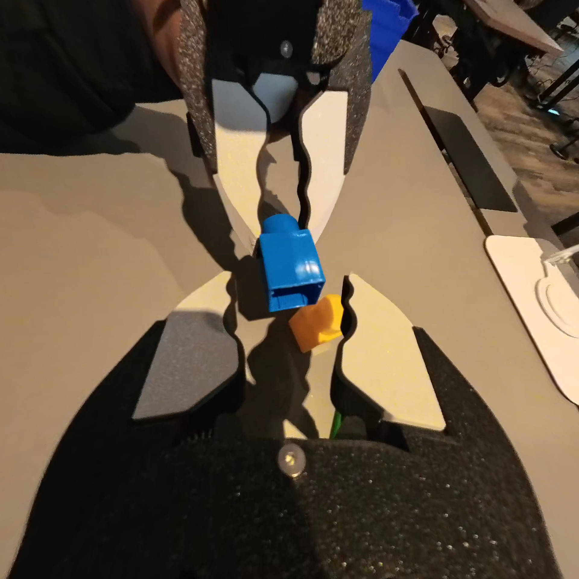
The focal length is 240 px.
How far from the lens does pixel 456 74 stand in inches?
88.37

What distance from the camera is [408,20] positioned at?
36.6 cm

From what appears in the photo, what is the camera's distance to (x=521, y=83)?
141.56 inches

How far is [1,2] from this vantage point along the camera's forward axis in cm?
14.6

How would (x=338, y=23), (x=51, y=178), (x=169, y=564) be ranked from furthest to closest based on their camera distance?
(x=51, y=178)
(x=338, y=23)
(x=169, y=564)

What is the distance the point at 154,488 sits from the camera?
1.74 inches

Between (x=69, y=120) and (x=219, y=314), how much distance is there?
0.763ft

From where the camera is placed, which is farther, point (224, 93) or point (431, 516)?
point (224, 93)

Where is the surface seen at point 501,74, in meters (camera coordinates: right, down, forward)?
(1.793, -1.816, 2.050)

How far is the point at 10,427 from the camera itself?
0.143 meters

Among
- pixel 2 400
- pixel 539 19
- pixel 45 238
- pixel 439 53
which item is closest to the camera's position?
pixel 2 400

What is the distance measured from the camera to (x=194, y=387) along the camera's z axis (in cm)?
6.6

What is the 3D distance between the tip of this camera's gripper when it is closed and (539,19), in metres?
3.408

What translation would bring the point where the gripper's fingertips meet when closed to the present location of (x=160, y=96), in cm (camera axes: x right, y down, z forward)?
(-10.7, -15.0, 6.0)

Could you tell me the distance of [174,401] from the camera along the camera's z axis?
0.206 feet

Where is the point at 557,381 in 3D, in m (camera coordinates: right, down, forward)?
(0.301, 0.103, 0.273)

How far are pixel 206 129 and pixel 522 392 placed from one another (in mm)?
371

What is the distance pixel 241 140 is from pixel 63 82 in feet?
0.527

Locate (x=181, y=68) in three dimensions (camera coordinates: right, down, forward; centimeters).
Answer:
(-5.0, -10.2, 11.2)

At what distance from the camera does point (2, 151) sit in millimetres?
207

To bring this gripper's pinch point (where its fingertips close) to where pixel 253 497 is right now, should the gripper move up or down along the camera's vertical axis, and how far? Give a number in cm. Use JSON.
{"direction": "down", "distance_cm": 4.8}

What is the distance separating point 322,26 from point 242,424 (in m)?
0.235

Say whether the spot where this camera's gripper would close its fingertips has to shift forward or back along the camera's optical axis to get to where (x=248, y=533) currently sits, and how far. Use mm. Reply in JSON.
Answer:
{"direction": "back", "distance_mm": 103}

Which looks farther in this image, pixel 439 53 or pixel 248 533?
pixel 439 53

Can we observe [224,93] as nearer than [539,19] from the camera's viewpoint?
Yes

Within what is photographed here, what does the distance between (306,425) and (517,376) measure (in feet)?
0.816

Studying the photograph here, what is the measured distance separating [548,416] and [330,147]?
0.347 m
